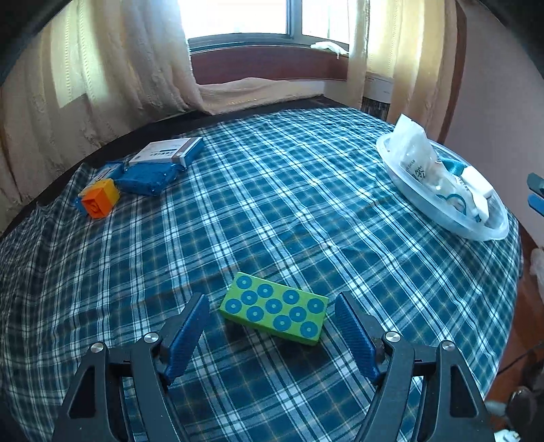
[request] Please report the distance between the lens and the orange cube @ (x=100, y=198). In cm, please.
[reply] 18.0 centimetres
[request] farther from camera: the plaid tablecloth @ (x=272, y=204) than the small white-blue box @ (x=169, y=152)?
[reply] no
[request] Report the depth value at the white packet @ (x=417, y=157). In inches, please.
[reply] 6.8 inches
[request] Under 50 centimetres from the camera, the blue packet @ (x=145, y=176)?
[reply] yes
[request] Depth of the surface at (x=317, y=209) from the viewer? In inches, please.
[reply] 7.5 inches
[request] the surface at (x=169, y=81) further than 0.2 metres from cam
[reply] yes
